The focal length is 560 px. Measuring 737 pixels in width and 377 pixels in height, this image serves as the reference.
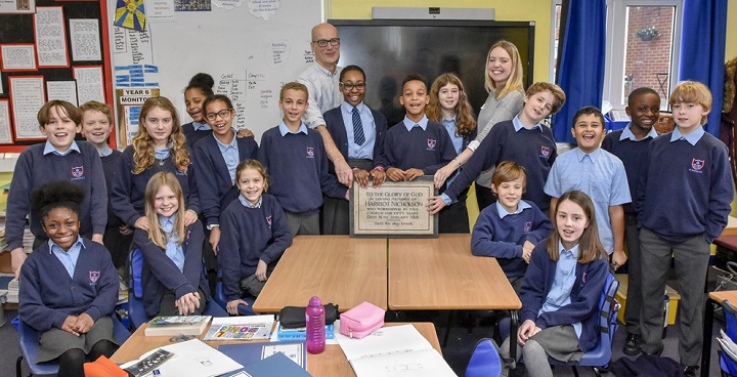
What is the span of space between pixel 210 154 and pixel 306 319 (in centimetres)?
185

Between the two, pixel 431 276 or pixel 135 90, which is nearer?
pixel 431 276

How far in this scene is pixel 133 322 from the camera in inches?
116

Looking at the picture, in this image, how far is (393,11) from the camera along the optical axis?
15.6 ft

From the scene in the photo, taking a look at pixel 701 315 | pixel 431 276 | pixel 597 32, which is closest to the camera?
pixel 431 276

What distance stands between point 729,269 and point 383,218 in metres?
2.82

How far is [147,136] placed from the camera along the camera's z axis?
346cm

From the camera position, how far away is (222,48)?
4.81 meters

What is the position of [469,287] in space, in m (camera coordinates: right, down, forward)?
(0.47, 0.46, 2.61)

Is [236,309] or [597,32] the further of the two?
[597,32]

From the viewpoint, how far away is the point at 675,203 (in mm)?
3148

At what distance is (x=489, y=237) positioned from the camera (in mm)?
3137

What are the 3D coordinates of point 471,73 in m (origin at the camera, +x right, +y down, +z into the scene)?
(0.89, -0.99, 4.87)

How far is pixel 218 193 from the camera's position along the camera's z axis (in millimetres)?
3652

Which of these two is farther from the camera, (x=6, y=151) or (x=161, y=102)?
(x=6, y=151)

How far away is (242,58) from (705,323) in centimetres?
386

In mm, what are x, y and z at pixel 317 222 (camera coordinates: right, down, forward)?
(-335, 227, 3725)

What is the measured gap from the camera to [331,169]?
3.95 metres

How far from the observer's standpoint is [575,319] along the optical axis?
8.63ft

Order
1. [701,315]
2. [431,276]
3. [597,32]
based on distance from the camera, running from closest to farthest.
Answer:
[431,276] → [701,315] → [597,32]

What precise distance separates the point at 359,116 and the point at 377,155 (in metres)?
0.32

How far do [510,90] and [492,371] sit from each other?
2.45 metres

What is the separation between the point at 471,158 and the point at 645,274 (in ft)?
4.12
